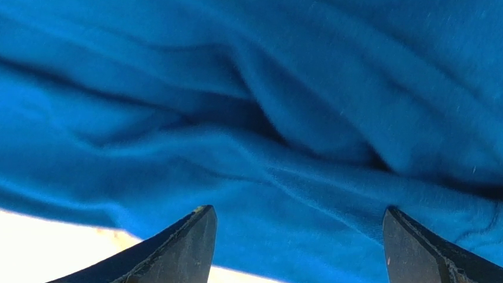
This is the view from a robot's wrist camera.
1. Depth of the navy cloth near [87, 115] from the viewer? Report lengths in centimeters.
16 cm.
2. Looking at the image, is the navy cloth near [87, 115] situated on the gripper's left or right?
I'm going with left.
